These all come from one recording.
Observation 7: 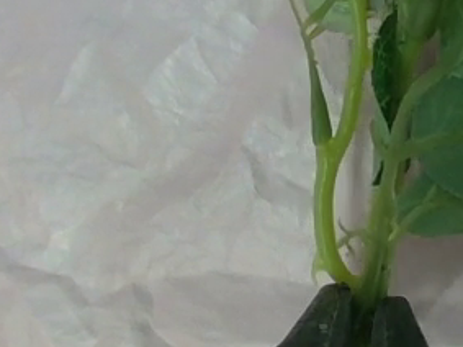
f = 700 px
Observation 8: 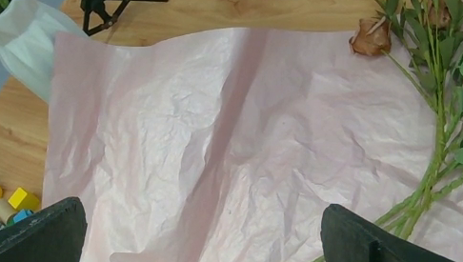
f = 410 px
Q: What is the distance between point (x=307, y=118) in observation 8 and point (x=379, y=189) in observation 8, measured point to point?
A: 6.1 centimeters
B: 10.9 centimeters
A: B
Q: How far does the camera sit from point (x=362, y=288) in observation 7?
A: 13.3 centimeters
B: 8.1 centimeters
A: A
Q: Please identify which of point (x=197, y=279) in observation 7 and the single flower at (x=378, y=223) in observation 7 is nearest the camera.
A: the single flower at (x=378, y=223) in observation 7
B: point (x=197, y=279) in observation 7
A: A
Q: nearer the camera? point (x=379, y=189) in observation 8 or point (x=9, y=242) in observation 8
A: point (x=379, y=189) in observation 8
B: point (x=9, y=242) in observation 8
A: B
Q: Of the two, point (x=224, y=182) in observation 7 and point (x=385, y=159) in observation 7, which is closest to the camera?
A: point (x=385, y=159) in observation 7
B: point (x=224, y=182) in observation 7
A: A
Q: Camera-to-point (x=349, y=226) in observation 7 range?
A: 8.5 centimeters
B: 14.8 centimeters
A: B
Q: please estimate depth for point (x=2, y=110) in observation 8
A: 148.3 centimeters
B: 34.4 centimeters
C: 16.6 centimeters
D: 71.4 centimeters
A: D
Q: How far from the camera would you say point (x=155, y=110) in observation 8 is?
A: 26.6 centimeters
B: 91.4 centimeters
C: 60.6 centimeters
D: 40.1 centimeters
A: D
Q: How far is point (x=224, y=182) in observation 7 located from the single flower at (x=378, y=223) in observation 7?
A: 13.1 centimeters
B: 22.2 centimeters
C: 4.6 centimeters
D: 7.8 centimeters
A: C
